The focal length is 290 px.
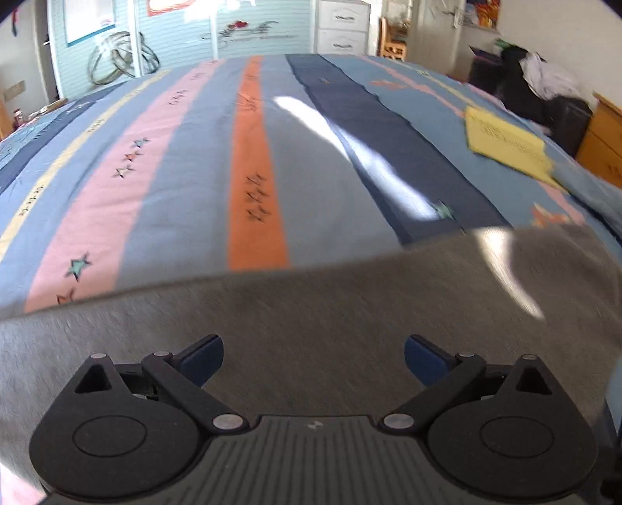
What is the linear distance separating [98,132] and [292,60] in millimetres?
707

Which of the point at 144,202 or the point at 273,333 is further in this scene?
the point at 144,202

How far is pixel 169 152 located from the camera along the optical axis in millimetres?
354

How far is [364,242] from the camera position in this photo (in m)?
0.25

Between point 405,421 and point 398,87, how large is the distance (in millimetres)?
776

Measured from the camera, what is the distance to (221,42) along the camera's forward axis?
149.2cm

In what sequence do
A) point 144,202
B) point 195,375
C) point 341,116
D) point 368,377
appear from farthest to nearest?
point 341,116 > point 144,202 > point 368,377 > point 195,375

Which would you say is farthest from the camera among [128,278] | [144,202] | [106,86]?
[106,86]

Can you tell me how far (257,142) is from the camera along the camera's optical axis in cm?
36.4

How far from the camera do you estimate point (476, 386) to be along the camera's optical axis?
7.8 centimetres

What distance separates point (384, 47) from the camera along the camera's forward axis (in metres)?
3.25

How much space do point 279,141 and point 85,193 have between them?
0.28 metres

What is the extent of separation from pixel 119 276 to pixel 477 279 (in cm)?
29.5

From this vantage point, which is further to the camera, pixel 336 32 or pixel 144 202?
pixel 336 32

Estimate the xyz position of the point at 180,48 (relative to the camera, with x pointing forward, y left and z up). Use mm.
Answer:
(1443, 953, 1572)

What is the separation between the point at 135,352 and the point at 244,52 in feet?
7.19

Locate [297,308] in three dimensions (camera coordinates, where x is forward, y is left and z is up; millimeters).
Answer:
(185, 11, -25)

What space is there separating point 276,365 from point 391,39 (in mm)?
4711

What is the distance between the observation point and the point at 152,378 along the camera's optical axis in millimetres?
78

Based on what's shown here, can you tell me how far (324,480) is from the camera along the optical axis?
4.6 cm

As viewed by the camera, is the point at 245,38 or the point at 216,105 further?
the point at 245,38

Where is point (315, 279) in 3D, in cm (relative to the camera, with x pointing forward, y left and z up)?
(19.9, -0.1, -0.7)

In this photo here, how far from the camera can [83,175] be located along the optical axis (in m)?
0.33
